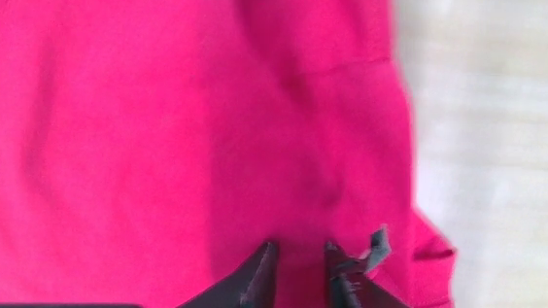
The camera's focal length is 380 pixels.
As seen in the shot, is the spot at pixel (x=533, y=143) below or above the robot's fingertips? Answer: In the shot, the spot at pixel (x=533, y=143) is above the robot's fingertips.
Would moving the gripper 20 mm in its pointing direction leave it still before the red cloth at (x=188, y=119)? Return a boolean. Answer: True
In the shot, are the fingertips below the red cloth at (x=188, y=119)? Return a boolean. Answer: True.
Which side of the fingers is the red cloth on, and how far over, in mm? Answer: 40 mm left to line up with the red cloth.
